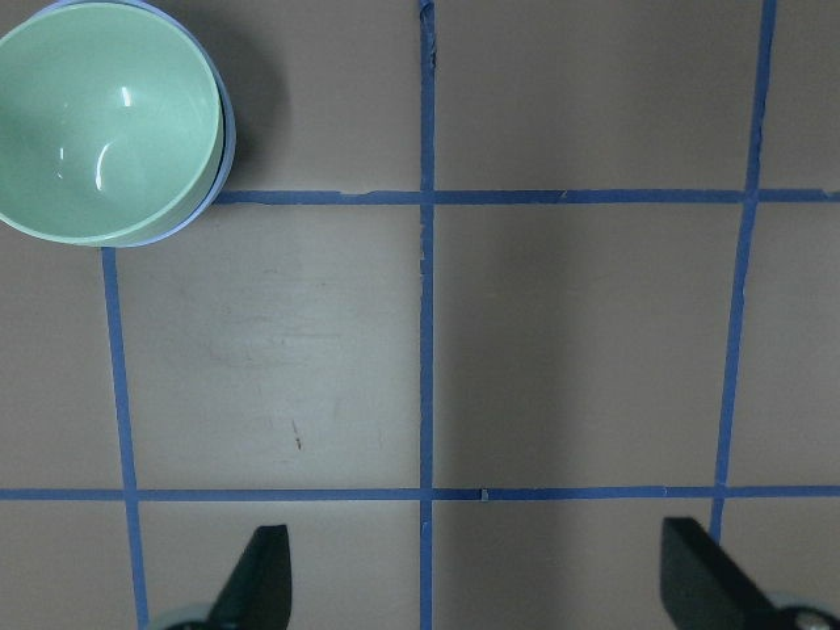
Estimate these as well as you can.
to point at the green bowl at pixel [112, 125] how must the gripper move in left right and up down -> 23.6 centimetres to the left and 16.2 centimetres up to line up with the green bowl.
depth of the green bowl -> Approximately 43.2 centimetres.
